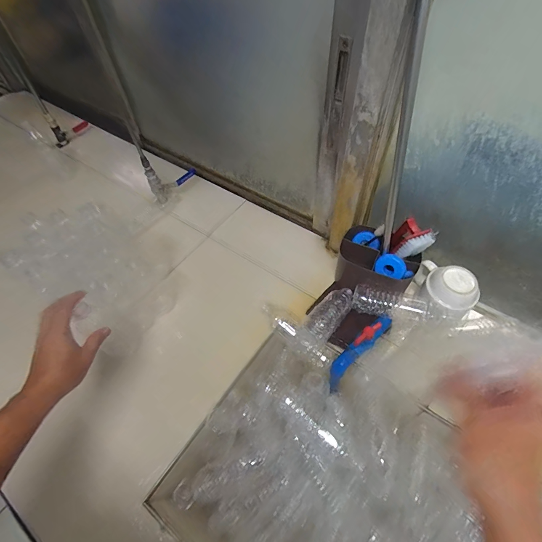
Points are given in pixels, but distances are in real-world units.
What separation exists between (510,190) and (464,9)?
252 millimetres

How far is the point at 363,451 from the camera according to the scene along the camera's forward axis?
22.71 inches

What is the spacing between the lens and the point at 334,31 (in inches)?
18.37

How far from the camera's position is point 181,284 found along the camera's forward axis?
749mm

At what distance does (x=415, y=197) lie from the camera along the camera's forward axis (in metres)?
0.585

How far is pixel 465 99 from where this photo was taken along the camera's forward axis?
1.435 ft

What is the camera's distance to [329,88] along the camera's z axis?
0.532 meters

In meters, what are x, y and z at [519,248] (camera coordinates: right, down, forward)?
(0.420, -0.039, 0.536)

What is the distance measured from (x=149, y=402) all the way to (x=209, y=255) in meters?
0.354

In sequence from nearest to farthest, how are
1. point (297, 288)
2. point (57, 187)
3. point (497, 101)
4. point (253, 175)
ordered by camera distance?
point (497, 101) → point (297, 288) → point (253, 175) → point (57, 187)

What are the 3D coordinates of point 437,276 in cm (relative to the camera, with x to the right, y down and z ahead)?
(32.2, 1.0, 61.2)

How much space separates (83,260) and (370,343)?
583 mm

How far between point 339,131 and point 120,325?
1.868ft

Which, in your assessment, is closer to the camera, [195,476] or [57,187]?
[195,476]

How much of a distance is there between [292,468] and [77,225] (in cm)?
65.2

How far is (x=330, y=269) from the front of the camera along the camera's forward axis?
0.764 meters

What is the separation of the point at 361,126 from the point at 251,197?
0.434 m

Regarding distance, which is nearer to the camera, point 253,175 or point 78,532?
point 78,532

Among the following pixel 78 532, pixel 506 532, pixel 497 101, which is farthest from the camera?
pixel 78 532

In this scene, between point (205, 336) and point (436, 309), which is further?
point (205, 336)

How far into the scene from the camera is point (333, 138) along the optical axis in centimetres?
59.0

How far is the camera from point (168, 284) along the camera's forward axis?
2.415ft

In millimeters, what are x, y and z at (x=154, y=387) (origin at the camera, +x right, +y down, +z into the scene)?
(-239, 239, 653)
